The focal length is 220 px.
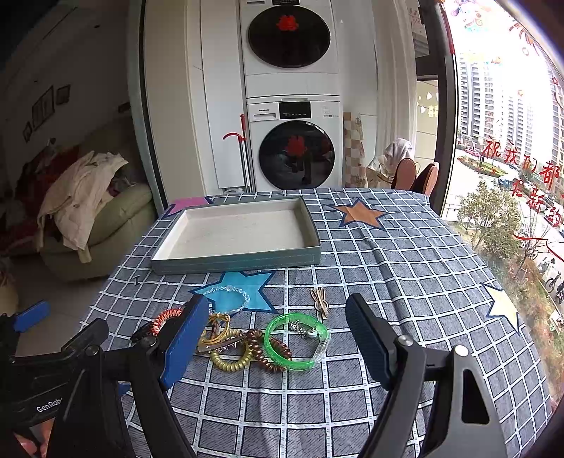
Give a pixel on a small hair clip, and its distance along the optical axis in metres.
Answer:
(320, 298), 0.286 metres

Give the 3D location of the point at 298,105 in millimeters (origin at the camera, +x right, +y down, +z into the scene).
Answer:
(138, -830, 1139)

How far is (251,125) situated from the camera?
3.984 feet

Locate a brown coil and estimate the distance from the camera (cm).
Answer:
(257, 351), 20.9 cm

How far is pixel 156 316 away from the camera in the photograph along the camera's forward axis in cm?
27.0

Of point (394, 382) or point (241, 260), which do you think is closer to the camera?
point (394, 382)

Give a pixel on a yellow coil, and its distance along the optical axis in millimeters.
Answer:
(230, 364), 207 millimeters

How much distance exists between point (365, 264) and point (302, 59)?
1289 mm

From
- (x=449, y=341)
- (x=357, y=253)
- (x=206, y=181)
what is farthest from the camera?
(x=206, y=181)

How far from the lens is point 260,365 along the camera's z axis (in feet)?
0.688

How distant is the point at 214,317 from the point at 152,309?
111 mm

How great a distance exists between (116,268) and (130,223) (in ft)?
2.366

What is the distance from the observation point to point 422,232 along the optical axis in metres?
0.401

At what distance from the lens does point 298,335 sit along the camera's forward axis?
0.243 m

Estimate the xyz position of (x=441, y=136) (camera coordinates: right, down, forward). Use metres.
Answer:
(0.886, -0.558, 0.808)

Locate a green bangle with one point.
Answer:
[296,340]

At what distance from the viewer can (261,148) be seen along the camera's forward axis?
1297 mm

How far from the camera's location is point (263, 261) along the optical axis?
0.337 metres

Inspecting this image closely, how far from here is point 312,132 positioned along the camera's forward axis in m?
1.237

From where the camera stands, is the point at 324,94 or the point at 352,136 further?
the point at 352,136

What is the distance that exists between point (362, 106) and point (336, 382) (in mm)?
1648
